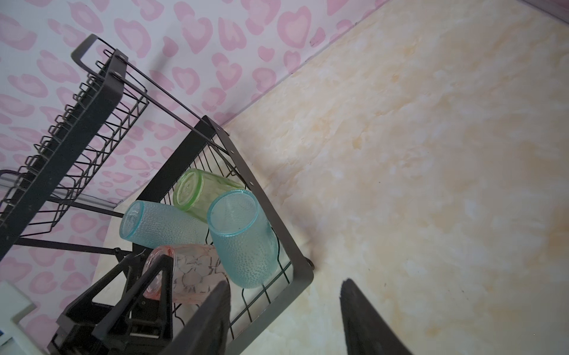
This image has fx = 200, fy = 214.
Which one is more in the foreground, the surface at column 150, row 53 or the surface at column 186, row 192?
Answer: the surface at column 186, row 192
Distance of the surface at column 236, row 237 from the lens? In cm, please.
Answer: 21.1cm
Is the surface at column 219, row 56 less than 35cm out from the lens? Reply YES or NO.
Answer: NO
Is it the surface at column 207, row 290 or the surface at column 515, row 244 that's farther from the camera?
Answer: the surface at column 207, row 290
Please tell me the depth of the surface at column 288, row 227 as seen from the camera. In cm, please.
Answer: 31.4cm
